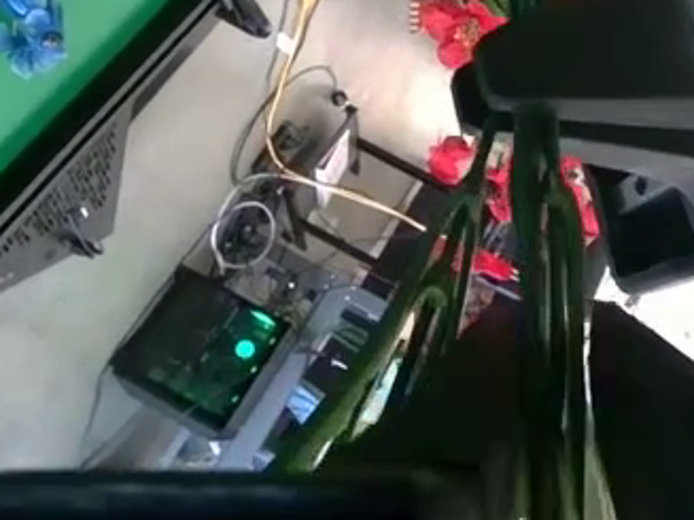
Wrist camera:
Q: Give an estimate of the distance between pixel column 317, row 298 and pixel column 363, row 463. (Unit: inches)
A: roughly 115.5 in
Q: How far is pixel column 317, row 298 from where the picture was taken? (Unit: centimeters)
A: Somewhere near 298.8 cm.
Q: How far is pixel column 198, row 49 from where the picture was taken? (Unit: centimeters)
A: I'd estimate 211.3 cm.
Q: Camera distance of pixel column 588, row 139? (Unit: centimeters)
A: 12.0 cm from the camera.
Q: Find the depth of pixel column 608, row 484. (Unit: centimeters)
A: 8.6 cm.
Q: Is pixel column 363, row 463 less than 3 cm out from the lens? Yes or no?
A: No.
